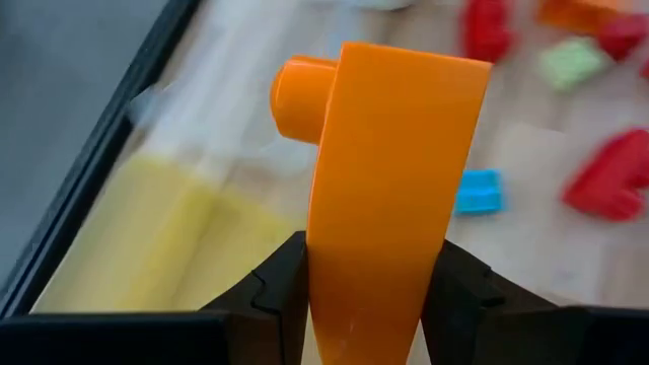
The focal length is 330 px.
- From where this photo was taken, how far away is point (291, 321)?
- about 0.072 m
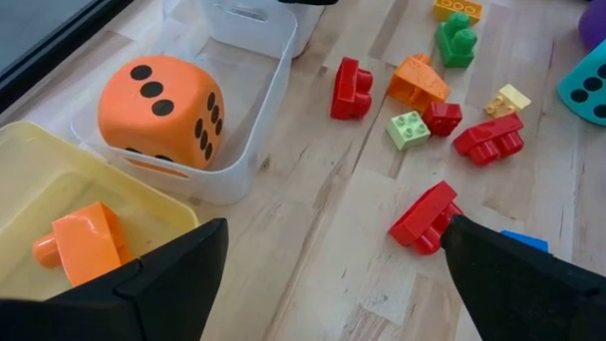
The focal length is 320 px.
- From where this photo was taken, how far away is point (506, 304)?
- about 0.076 m
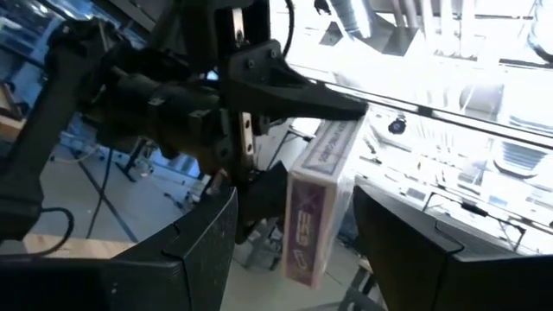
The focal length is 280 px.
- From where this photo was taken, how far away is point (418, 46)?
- about 2.913 m
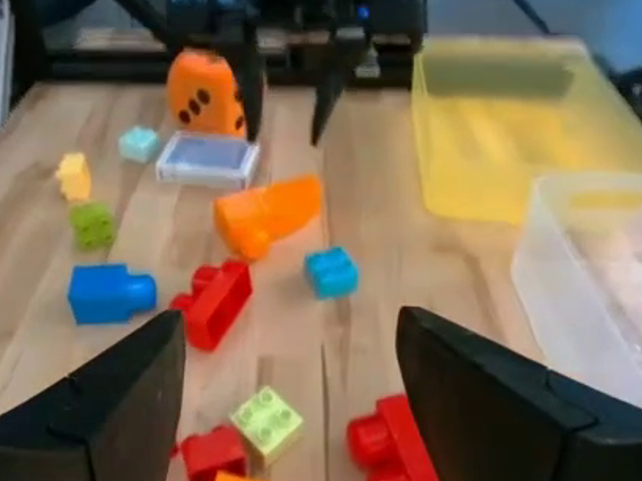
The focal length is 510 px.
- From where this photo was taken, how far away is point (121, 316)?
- about 0.354 m
